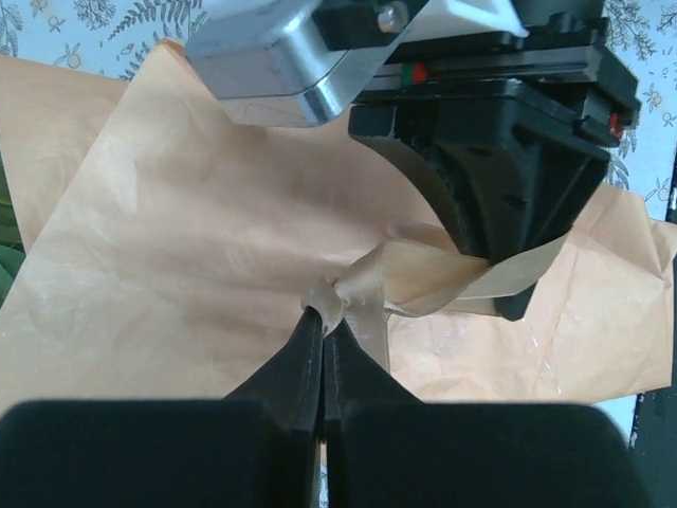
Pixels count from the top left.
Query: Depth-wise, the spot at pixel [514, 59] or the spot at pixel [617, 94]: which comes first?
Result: the spot at pixel [514, 59]
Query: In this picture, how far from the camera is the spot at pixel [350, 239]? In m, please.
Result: 0.253 metres
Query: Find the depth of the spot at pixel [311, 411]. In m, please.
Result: 0.071 metres
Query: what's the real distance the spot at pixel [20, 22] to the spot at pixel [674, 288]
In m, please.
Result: 0.456 metres
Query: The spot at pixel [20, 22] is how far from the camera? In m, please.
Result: 0.280 metres
